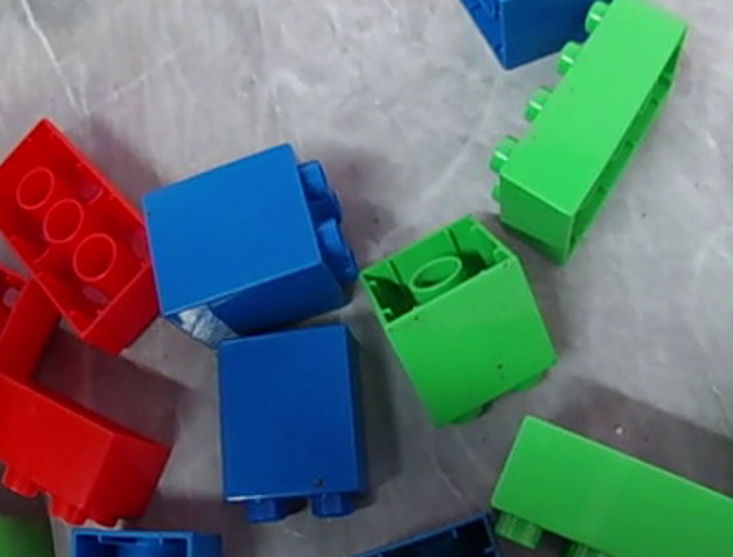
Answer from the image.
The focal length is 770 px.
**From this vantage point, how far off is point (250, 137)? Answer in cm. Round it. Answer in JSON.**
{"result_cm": 21}

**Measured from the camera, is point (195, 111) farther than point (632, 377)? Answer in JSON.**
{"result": true}

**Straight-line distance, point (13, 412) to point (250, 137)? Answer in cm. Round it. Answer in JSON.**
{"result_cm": 10}

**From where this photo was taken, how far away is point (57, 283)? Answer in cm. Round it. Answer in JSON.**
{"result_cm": 19}

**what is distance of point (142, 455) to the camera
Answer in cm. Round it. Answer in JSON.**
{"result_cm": 18}

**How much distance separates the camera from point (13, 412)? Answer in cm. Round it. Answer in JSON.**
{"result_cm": 17}

